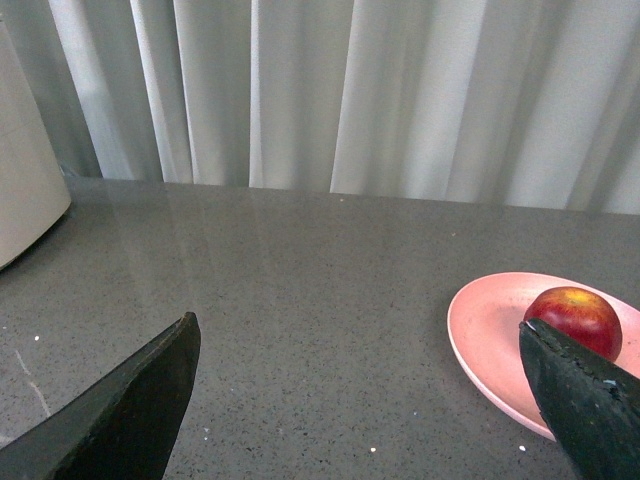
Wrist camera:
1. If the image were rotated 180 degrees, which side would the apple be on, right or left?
Left
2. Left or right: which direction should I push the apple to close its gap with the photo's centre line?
Left
